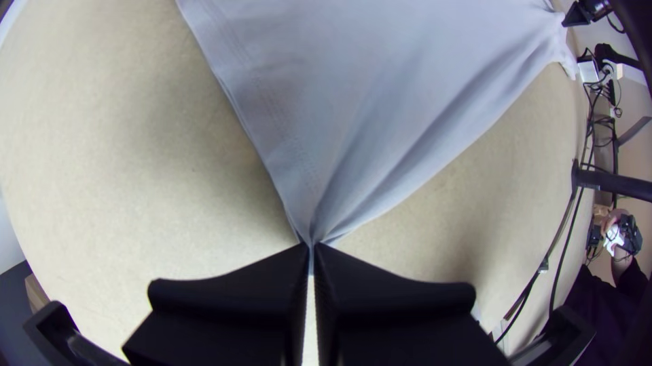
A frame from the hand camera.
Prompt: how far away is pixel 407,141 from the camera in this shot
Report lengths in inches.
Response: approx. 4.9 inches

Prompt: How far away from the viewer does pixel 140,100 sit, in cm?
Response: approx. 9.7 centimeters

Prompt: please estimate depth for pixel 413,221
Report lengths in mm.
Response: approx. 132 millimeters

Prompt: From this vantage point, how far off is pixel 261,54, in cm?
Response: approx. 10.7 centimeters

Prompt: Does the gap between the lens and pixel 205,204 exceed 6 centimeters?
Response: yes

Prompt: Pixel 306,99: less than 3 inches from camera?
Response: no

